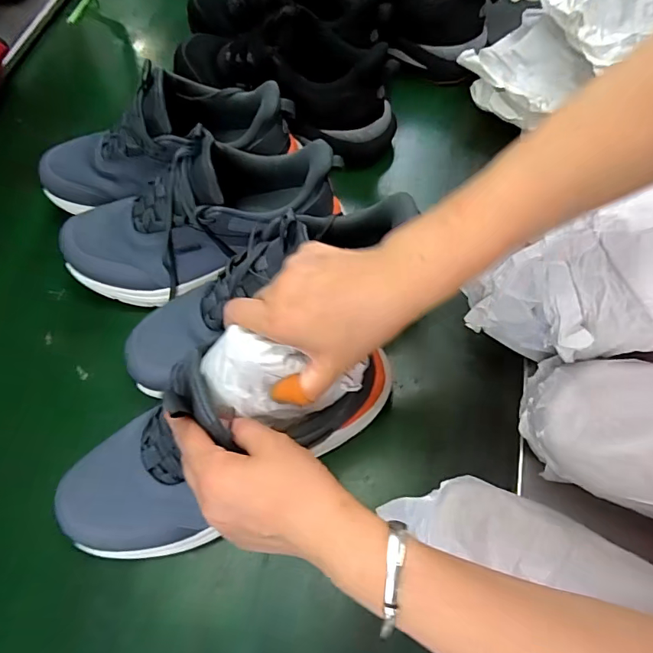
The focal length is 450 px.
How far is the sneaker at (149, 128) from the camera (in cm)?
49.9
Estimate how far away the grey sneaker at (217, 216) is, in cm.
47.0
